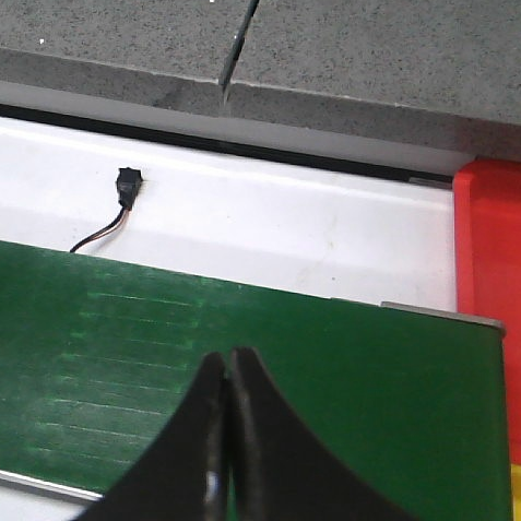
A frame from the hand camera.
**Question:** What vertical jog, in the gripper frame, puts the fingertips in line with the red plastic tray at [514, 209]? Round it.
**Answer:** The gripper should go 7 cm down.

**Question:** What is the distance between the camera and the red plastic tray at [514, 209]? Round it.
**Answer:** Looks like 48 cm.

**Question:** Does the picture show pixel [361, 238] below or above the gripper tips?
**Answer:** Pixel [361, 238] appears above the gripper tips in the picture.

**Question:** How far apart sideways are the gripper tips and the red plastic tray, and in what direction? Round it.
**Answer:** Around 25 cm to the right.

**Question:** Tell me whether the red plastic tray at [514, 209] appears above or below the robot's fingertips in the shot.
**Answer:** The red plastic tray at [514, 209] appears above the robot's fingertips in the shot.

